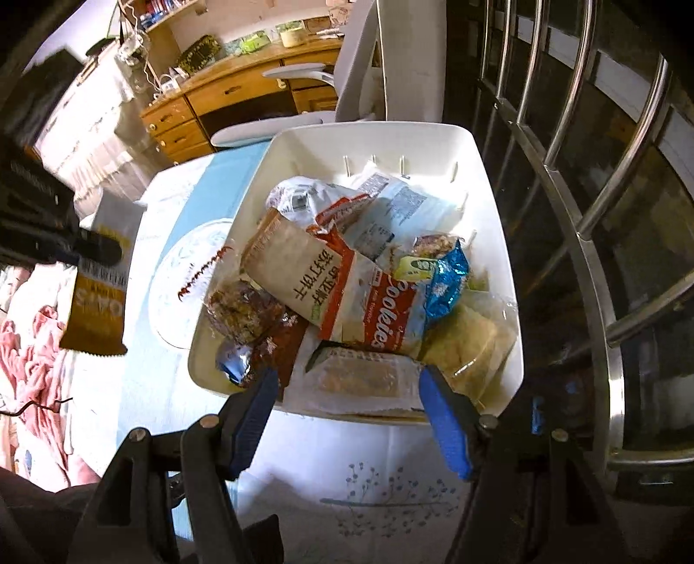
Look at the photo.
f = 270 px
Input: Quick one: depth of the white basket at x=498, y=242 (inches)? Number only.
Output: 7.5
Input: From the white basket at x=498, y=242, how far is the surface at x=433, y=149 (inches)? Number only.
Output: 7.0
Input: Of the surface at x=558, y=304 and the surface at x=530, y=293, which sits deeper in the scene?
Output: surface at x=530, y=293
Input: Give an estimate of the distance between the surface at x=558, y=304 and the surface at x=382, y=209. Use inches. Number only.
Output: 9.8
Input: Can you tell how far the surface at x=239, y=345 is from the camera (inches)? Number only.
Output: 7.7
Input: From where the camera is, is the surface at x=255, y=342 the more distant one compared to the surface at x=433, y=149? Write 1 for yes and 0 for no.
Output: 0
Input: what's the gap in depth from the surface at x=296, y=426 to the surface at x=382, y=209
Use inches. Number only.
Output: 1.8
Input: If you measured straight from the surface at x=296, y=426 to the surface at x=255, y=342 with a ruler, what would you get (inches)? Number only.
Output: 3.9
